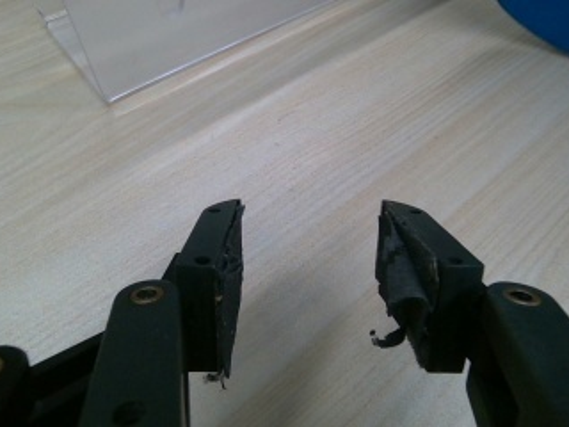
Relative to the camera, the surface at (402, 315) sits at a depth of 3.2 inches.
From the surface at (98, 271) to the surface at (402, 315) it is 3.8 inches.
The nearer to the camera, of the surface at (518, 306) and the surface at (98, 271), is the surface at (518, 306).
The additional distance from the camera to the surface at (230, 56), beyond the surface at (216, 145), is 1.0 inches.
In camera coordinates, the surface at (336, 289) has a depth of 5.0 inches.
The depth of the surface at (296, 410) is 4.3 inches.
